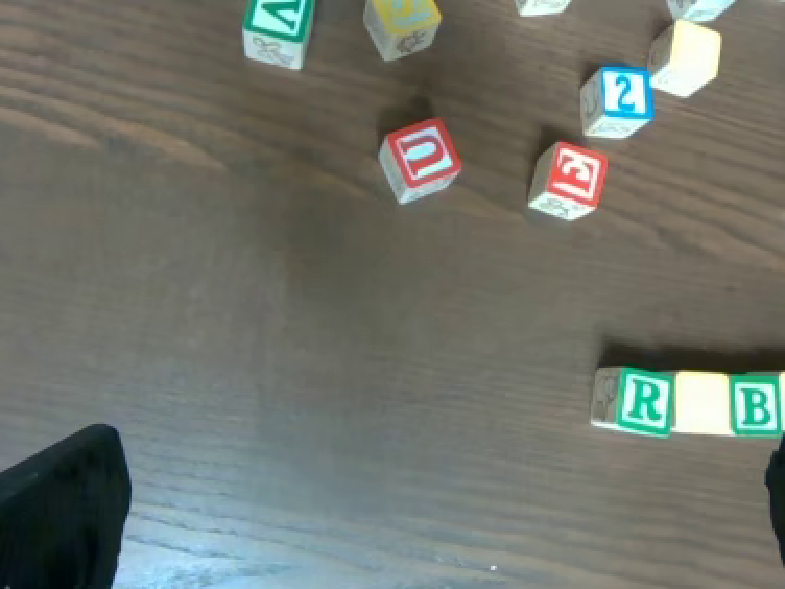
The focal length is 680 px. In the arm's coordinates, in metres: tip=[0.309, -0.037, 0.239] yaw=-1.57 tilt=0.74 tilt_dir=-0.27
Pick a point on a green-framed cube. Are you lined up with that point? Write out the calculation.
Green-framed cube: pixel (278, 19)
Going straight down, the gripper lands at: (318, 420)
Offset right in the image ≈ -0.033 m
Offset up in the image ≈ 0.192 m
Image right, in the arm's axes = (cos(yaw), sin(yaw)) = (cos(-1.57), sin(-1.57)) = (0.001, -1.000)
Image up, in the arm's axes = (-sin(yaw), cos(yaw)) = (1.000, 0.001)
Move = offset right · image right + offset up · image up = -0.033 · (0.001, -1.000) + 0.192 · (1.000, 0.001) = (0.192, 0.033) m
Goal = tip + move = (0.309, -0.037) + (0.192, 0.033) = (0.501, -0.004) m
Distance to move = √(0.192² + 0.033²) = 0.195 m
Lined up (within 0.02 m)? 0.195 ≥ 0.02, so no
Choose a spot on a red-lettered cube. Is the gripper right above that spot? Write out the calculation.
Red-lettered cube: pixel (418, 155)
Going straight down, the gripper lands at: (318, 420)
Offset right in the image ≈ 0.040 m
Offset up in the image ≈ 0.128 m
Image right, in the arm's axes = (cos(yaw), sin(yaw)) = (cos(-1.57), sin(-1.57)) = (0.001, -1.000)
Image up, in the arm's axes = (-sin(yaw), cos(yaw)) = (1.000, 0.001)
Move = offset right · image right + offset up · image up = 0.040 · (0.001, -1.000) + 0.128 · (1.000, 0.001) = (0.128, -0.040) m
Goal = tip + move = (0.309, -0.037) + (0.128, -0.040) = (0.437, -0.077) m
Distance to move = √(0.128² + (-0.040)²) = 0.134 m
Lined up (within 0.02 m)? 0.134 ≥ 0.02, so no
